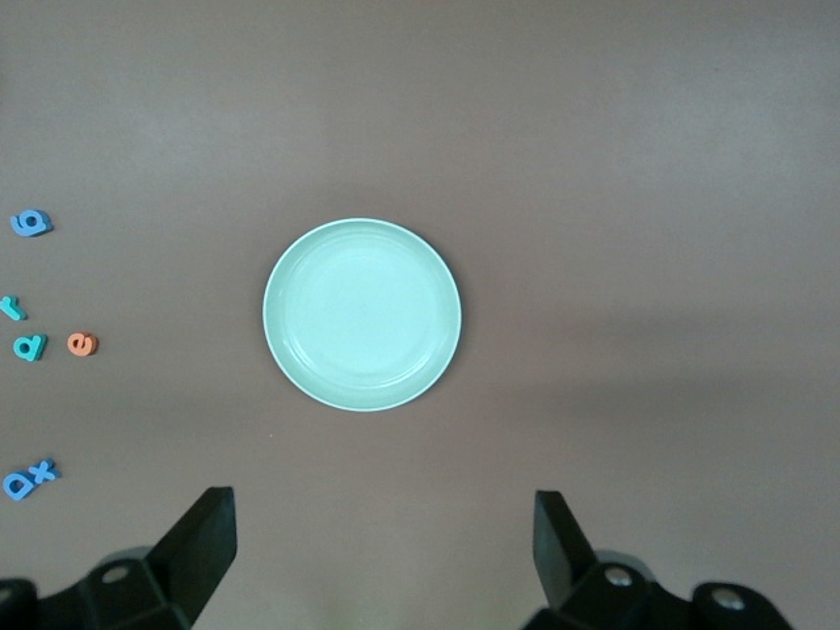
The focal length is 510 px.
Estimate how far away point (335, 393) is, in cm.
53.6
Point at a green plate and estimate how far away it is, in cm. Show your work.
Position in the image: (362, 314)
Endpoints: (263, 315), (462, 315)
Apparent span = 462 - 263 = 199 px
True span ~ 20.0 cm
Distance from the camera = focal length * true span / apparent span = 510 * 20.0 / 199 = 51.3 cm
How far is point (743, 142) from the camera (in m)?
0.491
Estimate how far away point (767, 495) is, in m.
0.567
